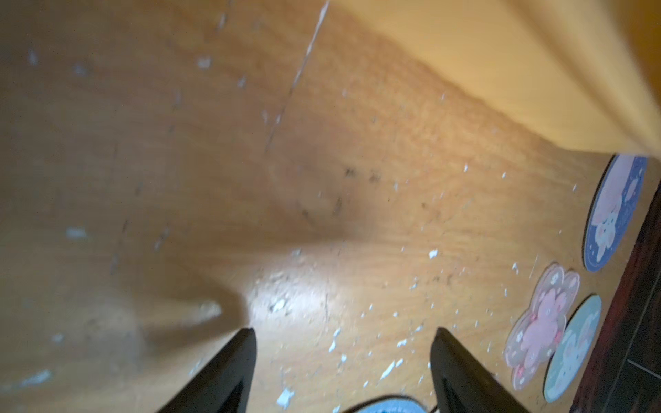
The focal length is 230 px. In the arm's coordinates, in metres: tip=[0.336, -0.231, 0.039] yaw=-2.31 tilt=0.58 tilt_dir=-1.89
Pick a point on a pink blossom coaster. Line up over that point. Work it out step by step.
Pink blossom coaster: pixel (535, 336)
Spot straight below the gripper: (307, 302)
Offset right in the image ≈ 0.289 m
Offset up in the image ≈ -0.141 m
Image right, in the arm's axes = (cos(yaw), sin(yaw)) = (cos(-2.31), sin(-2.31)) = (-0.674, -0.739)
Image up, in the arm's axes = (-sin(yaw), cos(yaw)) = (0.739, -0.674)
Move = offset right × image right + offset up × image up = 0.289 × (-0.674, -0.739) + (-0.141) × (0.739, -0.674) = (-0.299, -0.119) m
Goal = tip + move = (0.336, -0.231) + (-0.299, -0.119) = (0.037, -0.350) m
Length of the move = √((-0.299)² + (-0.119)²) = 0.322 m
Lined up before the move (within 0.02 m)? 0.322 ≥ 0.02, so no
